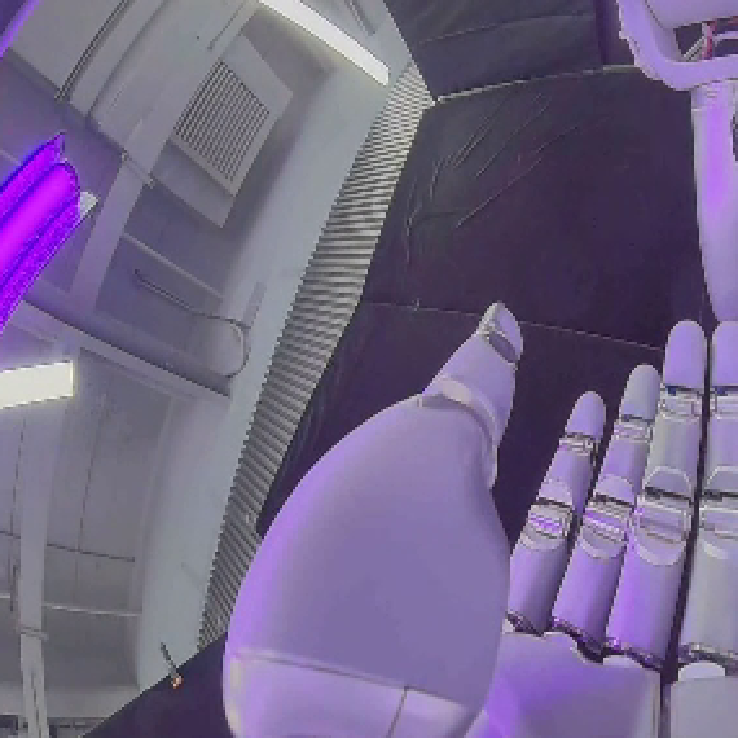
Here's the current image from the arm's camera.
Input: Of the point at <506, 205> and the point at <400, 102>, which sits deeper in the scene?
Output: The point at <400, 102>
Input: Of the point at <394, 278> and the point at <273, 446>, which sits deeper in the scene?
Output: The point at <273, 446>
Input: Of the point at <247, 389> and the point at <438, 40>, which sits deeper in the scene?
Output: The point at <247, 389>
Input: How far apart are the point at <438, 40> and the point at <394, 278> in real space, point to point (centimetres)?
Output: Approximately 79.4 centimeters
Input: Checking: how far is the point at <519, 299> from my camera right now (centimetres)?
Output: Approximately 79.1 centimeters
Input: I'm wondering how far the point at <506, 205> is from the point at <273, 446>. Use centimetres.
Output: Approximately 103.8 centimeters
